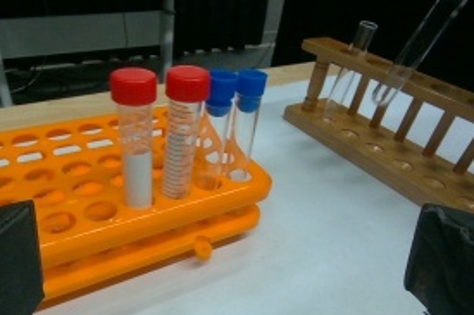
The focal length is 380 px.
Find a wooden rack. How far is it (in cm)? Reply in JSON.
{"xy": [433, 179], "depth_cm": 31.8}
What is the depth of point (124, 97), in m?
0.163
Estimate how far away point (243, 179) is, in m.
0.236
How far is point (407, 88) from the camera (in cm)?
29.4
